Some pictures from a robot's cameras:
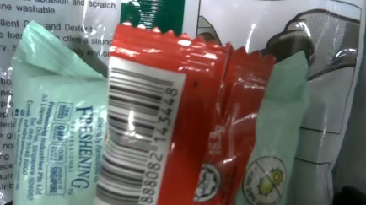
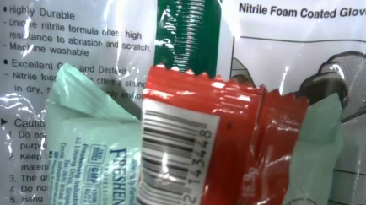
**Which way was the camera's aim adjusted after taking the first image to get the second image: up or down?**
up

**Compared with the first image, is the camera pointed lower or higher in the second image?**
higher

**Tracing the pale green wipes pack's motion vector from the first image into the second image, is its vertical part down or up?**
down

